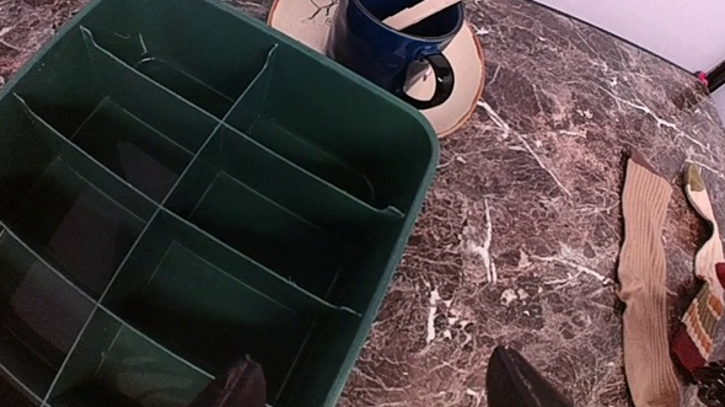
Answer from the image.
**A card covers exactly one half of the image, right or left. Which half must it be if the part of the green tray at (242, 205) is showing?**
Right

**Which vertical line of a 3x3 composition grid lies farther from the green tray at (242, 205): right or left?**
Right

